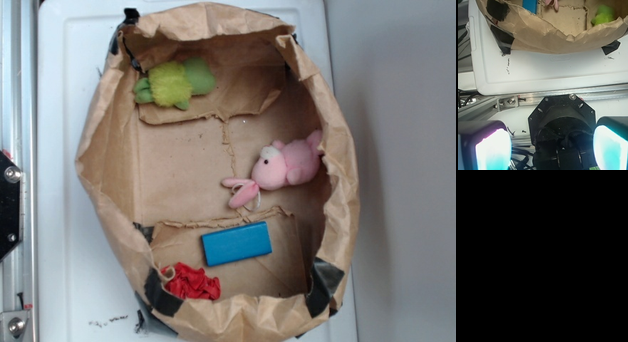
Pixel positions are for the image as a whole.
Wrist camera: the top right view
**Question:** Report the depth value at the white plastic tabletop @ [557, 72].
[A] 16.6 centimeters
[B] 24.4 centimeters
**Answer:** [B] 24.4 centimeters

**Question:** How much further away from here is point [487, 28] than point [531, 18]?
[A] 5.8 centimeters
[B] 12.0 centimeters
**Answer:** [B] 12.0 centimeters

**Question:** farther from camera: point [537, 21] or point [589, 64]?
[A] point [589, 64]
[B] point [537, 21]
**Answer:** [A] point [589, 64]

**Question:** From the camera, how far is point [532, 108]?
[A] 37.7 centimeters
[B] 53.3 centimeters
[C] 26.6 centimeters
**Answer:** [C] 26.6 centimeters

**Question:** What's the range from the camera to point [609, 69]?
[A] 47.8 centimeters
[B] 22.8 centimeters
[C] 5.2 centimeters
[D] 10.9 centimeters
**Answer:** [B] 22.8 centimeters

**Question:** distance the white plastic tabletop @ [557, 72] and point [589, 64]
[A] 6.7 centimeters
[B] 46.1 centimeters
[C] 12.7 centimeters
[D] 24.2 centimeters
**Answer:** [A] 6.7 centimeters

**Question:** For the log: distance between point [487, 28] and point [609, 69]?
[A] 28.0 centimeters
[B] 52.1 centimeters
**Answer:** [A] 28.0 centimeters

